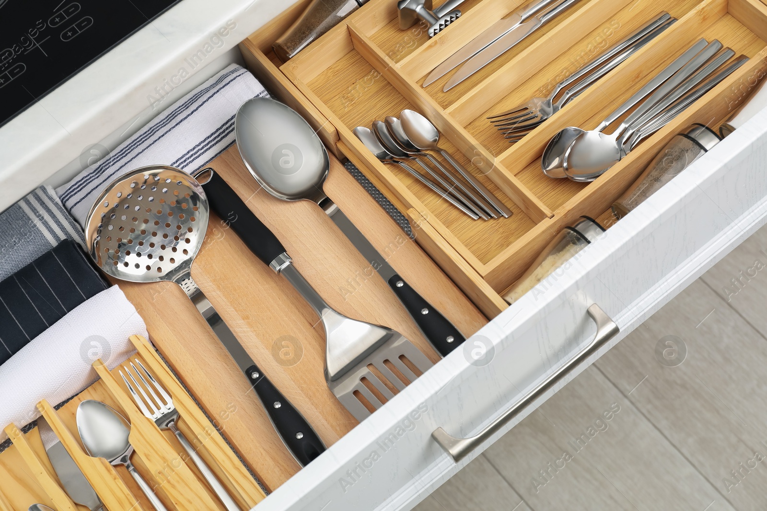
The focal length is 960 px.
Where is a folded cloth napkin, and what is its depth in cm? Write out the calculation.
Location: (171, 137)
Opposite edges: (65, 204), (260, 84)
Span in the image = sqrt((260 - 65)^2 + (204 - 84)^2) = 229 px
Physical span: about 22.4 cm
Depth = focal length * physical span / span in the image = 960 * 22.4 / 229 = 93.9 cm
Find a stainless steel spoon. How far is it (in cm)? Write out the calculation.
Location: (573, 132)
Opposite edges: (540, 168), (706, 43)
Span in the image = sqrt((706 - 540)^2 + (168 - 43)^2) = 208 px
Physical span: about 20.0 cm
Depth = focal length * physical span / span in the image = 960 * 20.0 / 208 = 92.3 cm
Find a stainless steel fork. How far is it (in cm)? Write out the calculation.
Location: (572, 85)
Opposite edges: (502, 130), (673, 18)
Span in the image = sqrt((673 - 502)^2 + (130 - 18)^2) = 204 px
Physical span: about 20.5 cm
Depth = focal length * physical span / span in the image = 960 * 20.5 / 204 = 96.5 cm
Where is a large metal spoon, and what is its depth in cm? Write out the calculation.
Location: (306, 177)
Opposite edges: (244, 104), (451, 348)
Span in the image = sqrt((451 - 244)^2 + (348 - 104)^2) = 320 px
Physical span: about 30.7 cm
Depth = focal length * physical span / span in the image = 960 * 30.7 / 320 = 92.1 cm
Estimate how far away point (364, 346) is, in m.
0.860
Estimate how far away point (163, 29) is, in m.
0.813
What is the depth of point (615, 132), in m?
0.931
